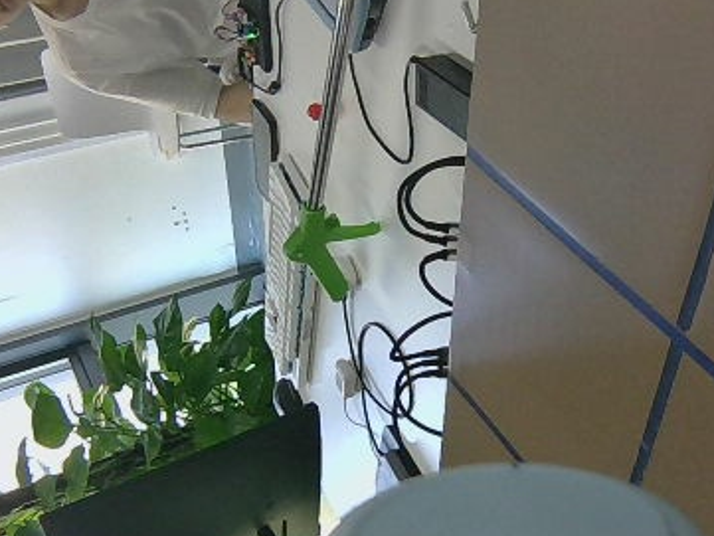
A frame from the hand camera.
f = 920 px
**Question:** Camera-to-point at 406,163 range, in m? Roughly is fine. Answer in a sentence.
**Answer:** The point at 406,163 lies at roughly 1.0 metres from the camera.

**Question:** Camera-to-point at 305,141 range, in m? Roughly is fine. Answer in a sentence.
**Answer:** The point at 305,141 lies at roughly 1.2 metres from the camera.

**Question:** Camera-to-point at 64,24 range, in m? Roughly is fine. Answer in a sentence.
**Answer:** The point at 64,24 lies at roughly 1.6 metres from the camera.

**Question:** Camera-to-point at 574,0 range, in m? Roughly is fine. Answer in a sentence.
**Answer:** The point at 574,0 lies at roughly 0.5 metres from the camera.

